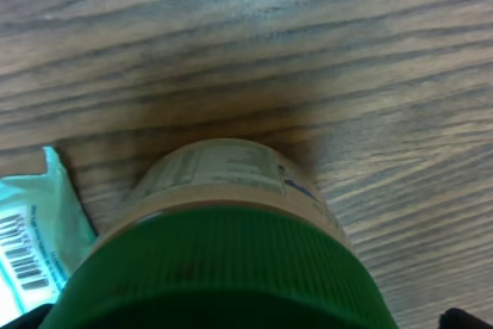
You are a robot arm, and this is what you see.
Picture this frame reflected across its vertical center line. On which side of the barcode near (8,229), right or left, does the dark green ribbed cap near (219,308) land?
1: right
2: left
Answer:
2
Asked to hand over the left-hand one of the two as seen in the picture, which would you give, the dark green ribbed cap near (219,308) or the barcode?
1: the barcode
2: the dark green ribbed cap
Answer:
1
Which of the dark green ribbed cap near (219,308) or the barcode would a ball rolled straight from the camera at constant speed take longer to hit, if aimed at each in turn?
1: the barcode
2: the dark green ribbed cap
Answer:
1
